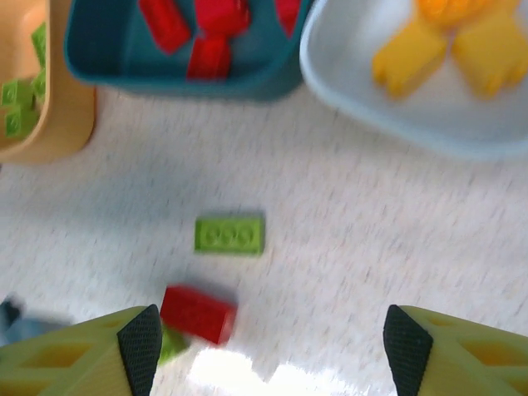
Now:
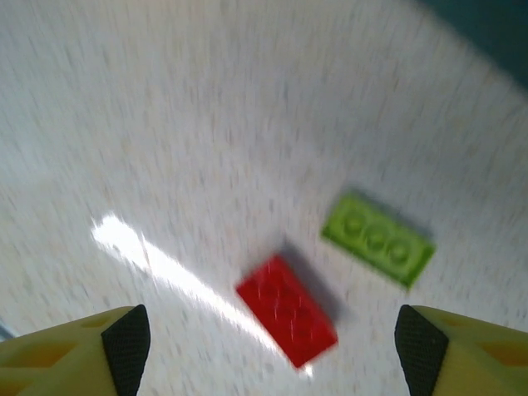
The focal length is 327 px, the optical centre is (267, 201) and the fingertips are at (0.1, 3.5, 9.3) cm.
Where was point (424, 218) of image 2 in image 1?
[254, 204]
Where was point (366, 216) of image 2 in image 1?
[218, 225]
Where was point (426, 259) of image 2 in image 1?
[264, 229]
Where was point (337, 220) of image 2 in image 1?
[203, 237]
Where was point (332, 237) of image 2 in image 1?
[204, 249]
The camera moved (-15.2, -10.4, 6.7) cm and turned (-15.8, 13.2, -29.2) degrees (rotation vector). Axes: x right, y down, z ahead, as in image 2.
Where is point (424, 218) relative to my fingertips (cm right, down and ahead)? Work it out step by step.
Same point in image 1: (254, 204)
Lens distortion: small
Corrected for the turn = (254, 204) rotated by (15.8, -13.2, 29.2) degrees = (201, 86)
Parallax in x = 201 - 424 = -223 px
Pixels from centre = 201 - 267 = -66 px
Depth = (focal length * move right - pixels from centre * move ahead) / parallax = (327 * (-15.2) - (-66) * 6.7) / (-223) = (-4970.4 - (-442.2)) / (-223) = -4528.2 / (-223) = 20.3 cm
Right of the camera = (x - centre x) * depth / focal length = (424 - 267) * 20.3 / 327 = 9.7 cm
Down from the camera = (y - centre y) * depth / focal length = (218 - 201) * 20.3 / 327 = 1.1 cm
Offset = (right, down, depth) - fingertips = (9.7, 1.1, 20.3) - (0.1, 3.5, 9.3) = (9.6, -2.4, 11.0) cm
Between the fingers? no
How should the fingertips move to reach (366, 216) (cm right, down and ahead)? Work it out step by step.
Same point in image 1: (218, 225)
Lens distortion: small
Corrected for the turn = (218, 225) rotated by (15.8, -13.2, 29.2) degrees = (155, 86)
Parallax in x = 155 - 366 = -211 px
Pixels from centre = 155 - 267 = -112 px
Depth = (focal length * move right - pixels from centre * move ahead) / parallax = (327 * (-15.2) - (-112) * 6.7) / (-211) = (-4970.4 - (-750.4)) / (-211) = -4220 / (-211) = 20.0 cm
Right of the camera = (x - centre x) * depth / focal length = (366 - 267) * 20.0 / 327 = 6.1 cm
Down from the camera = (y - centre y) * depth / focal length = (216 - 201) * 20.0 / 327 = 0.9 cm
Offset = (right, down, depth) - fingertips = (6.1, 0.9, 20.0) - (0.1, 3.5, 9.3) = (6.0, -2.6, 10.7) cm
Between the fingers? no
